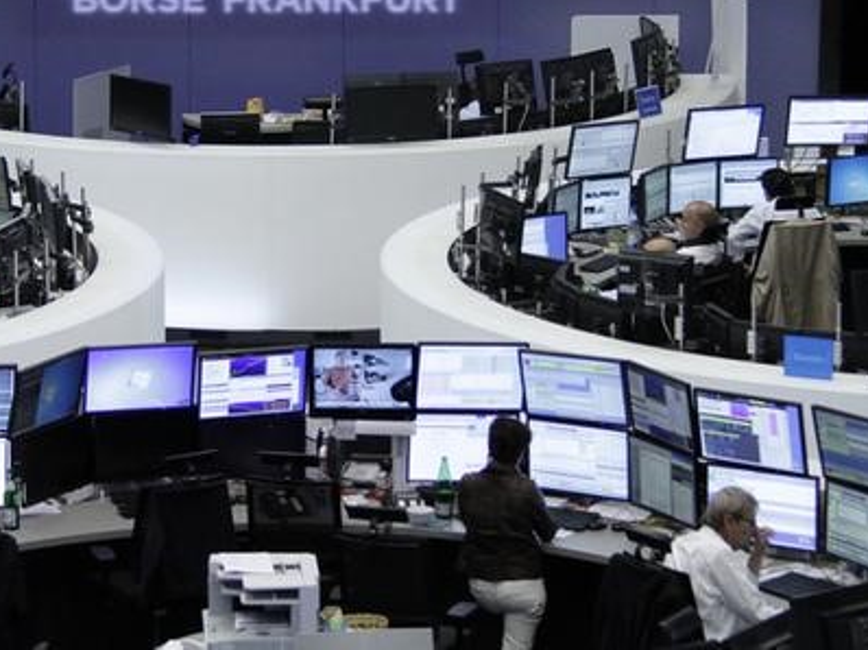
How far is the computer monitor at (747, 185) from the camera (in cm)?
1301.6
